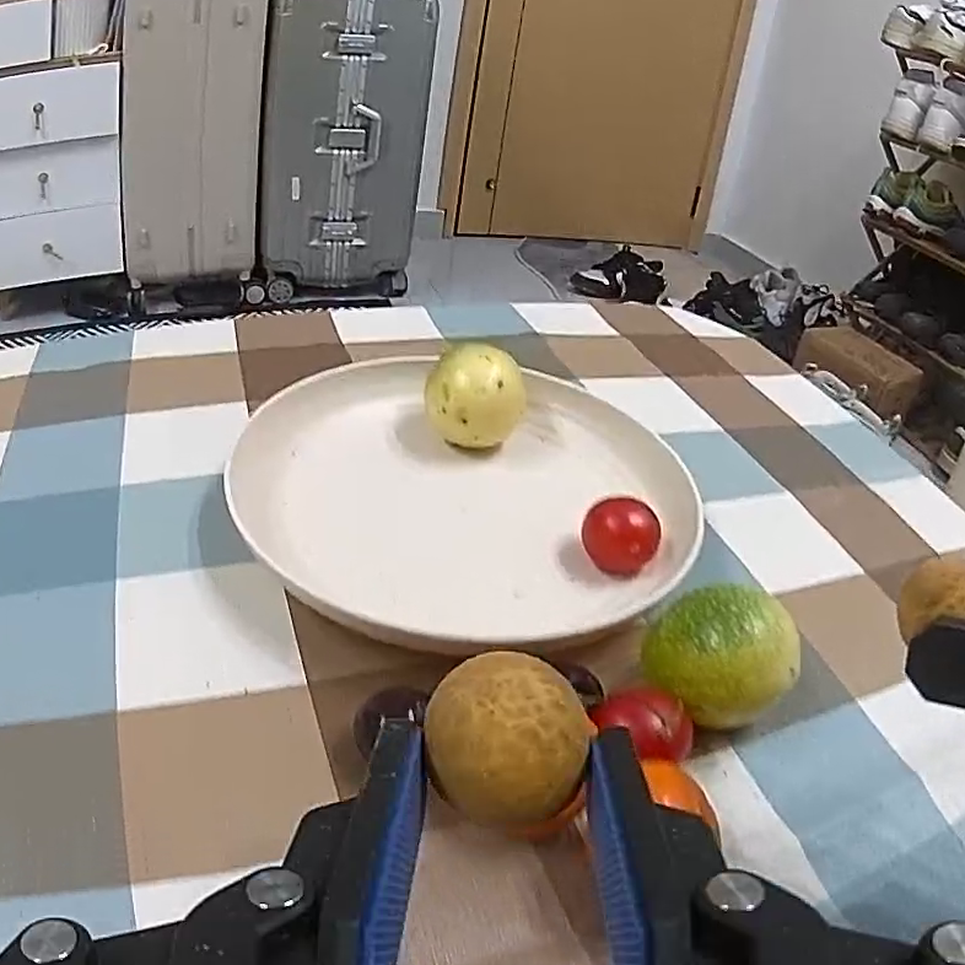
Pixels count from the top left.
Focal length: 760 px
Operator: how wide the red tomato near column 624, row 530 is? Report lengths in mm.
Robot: A grasp on the red tomato near column 624, row 530 requires a jaw opening of about 40 millimetres.
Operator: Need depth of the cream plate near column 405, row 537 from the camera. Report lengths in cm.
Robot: In camera coordinates, the cream plate near column 405, row 537 has a depth of 39.8 centimetres.
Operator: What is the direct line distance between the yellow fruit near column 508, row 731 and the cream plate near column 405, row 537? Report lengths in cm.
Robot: In the real scene, the yellow fruit near column 508, row 731 and the cream plate near column 405, row 537 are separated by 29.0 centimetres, point to point.
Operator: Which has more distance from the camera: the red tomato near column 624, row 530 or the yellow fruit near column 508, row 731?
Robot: Of the yellow fruit near column 508, row 731 and the red tomato near column 624, row 530, the one sitting further away is the red tomato.
